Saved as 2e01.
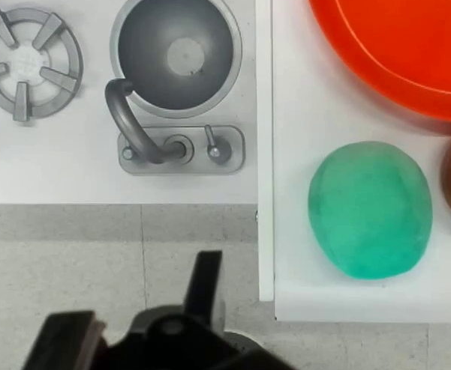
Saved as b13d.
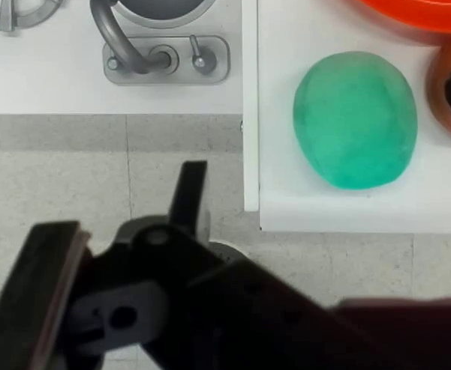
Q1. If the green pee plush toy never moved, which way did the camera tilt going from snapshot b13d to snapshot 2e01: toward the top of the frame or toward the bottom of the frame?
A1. Toward the top of the frame.

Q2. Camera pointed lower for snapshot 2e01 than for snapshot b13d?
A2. No.

